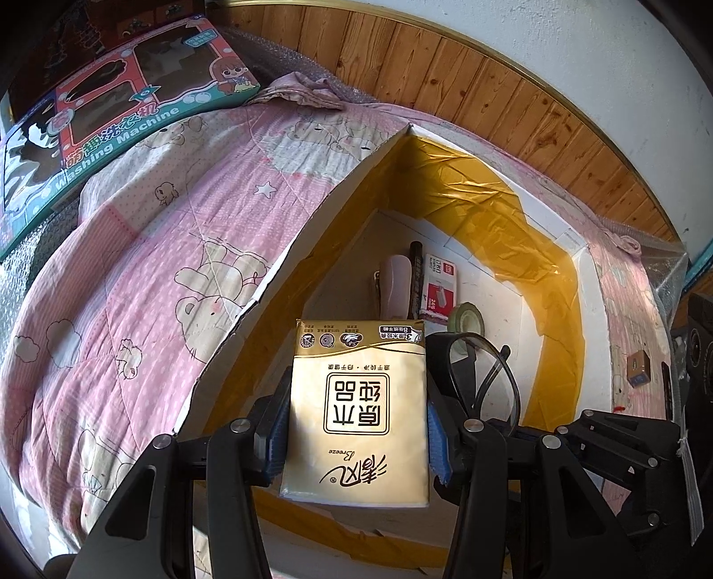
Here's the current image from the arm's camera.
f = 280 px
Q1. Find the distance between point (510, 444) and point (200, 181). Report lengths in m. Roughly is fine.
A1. about 0.38 meters

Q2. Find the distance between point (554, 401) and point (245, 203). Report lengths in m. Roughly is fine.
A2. about 0.37 meters

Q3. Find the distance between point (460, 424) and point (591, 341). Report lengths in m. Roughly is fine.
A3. about 0.18 meters

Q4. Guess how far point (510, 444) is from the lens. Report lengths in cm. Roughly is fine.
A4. about 7 centimeters

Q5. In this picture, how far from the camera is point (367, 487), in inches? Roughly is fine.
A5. about 3 inches

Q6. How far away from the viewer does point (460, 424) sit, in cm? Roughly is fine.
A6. about 8 centimeters

